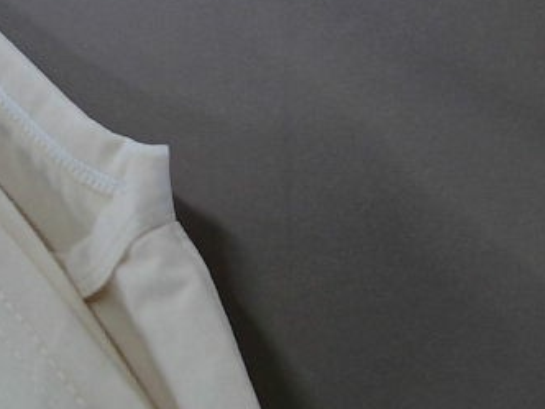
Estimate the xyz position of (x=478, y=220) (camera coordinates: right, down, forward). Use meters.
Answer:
(0.051, 0.004, 0.198)

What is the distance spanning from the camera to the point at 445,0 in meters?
0.20

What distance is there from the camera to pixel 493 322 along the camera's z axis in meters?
0.20

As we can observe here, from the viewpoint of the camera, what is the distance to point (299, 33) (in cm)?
21.0

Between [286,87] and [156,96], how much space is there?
0.04 meters

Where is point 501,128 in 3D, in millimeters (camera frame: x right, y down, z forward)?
(57, -19, 198)

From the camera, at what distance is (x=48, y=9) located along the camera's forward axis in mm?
225

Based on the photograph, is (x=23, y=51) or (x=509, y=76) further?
(x=23, y=51)

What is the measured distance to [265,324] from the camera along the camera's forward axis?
0.21m

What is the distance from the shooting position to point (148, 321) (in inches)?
7.28

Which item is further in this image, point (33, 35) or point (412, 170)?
point (33, 35)

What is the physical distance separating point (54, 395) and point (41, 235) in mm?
44

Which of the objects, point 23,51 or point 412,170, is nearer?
point 412,170

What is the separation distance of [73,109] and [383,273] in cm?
9.7

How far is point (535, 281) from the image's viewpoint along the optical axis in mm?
194

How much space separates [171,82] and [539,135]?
0.320 feet

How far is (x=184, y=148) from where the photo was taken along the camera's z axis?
214 mm

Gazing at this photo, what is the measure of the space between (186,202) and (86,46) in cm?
5.7

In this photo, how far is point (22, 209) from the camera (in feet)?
0.68

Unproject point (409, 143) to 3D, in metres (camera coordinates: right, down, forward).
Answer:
(0.035, -0.016, 0.202)

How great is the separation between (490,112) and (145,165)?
88 millimetres
